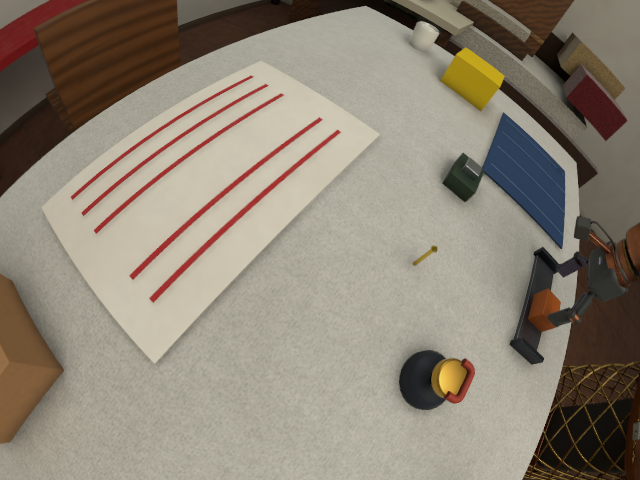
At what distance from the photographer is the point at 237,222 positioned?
1.226 feet

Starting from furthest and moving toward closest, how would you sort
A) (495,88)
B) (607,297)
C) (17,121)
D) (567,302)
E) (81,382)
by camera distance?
(17,121) > (495,88) > (567,302) > (607,297) > (81,382)

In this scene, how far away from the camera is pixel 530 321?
40.5 centimetres

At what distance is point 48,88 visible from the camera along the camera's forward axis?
1.124 m

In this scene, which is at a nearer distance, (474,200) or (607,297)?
(607,297)

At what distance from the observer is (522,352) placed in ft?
1.256

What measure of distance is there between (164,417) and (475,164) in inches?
23.69

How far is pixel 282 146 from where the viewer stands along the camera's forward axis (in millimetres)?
443

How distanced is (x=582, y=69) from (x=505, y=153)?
105.1 centimetres

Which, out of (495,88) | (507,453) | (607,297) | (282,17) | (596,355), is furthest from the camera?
(282,17)

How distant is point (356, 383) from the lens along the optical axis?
0.325m

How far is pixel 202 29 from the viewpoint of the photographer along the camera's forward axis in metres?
1.776

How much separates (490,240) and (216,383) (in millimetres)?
483

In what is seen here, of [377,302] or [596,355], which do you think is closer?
[377,302]

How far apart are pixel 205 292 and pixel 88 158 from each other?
30.6cm

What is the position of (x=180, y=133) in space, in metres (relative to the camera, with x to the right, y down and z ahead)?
(-0.219, -0.167, 0.415)

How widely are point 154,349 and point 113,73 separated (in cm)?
81.7

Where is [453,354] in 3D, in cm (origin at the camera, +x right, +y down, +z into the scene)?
(18.5, 15.9, 36.7)

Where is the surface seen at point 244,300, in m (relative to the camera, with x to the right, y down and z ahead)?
(-0.089, 0.071, 0.339)

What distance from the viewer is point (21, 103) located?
1.003 meters

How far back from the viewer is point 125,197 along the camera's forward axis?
35.0 cm

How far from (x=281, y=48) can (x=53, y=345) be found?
27.86 inches
